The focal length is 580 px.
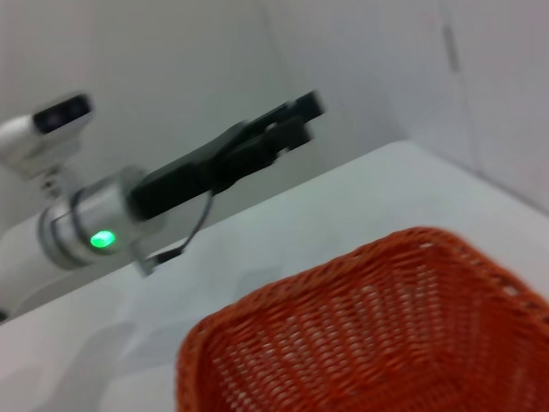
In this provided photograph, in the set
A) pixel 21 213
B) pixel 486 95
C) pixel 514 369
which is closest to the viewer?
pixel 514 369

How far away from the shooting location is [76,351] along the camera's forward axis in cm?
61.8

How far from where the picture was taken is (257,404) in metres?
0.401

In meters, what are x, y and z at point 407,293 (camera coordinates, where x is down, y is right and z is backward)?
(0.061, 0.092, -0.402)

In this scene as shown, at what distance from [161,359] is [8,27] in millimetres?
579

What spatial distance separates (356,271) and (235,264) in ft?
0.883

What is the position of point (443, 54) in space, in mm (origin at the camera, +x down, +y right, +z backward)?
(-146, 163, -562)

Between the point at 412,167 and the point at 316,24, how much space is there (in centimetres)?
28.8

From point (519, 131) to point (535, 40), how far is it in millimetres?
91

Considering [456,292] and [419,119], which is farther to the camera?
[419,119]

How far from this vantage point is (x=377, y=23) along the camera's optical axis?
26.63 inches

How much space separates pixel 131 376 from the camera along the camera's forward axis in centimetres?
54.5

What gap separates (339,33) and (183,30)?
0.791ft

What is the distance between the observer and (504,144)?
523 mm

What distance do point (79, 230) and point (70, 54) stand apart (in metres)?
0.541

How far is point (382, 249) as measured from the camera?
394 mm

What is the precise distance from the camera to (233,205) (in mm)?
1029

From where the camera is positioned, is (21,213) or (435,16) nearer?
(435,16)

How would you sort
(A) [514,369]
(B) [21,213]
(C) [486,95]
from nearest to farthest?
(A) [514,369]
(C) [486,95]
(B) [21,213]

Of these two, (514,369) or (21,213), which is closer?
(514,369)

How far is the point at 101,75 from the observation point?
890mm

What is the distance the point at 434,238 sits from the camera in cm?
38.5

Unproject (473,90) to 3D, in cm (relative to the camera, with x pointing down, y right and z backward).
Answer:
(-10.7, 18.3, -53.7)
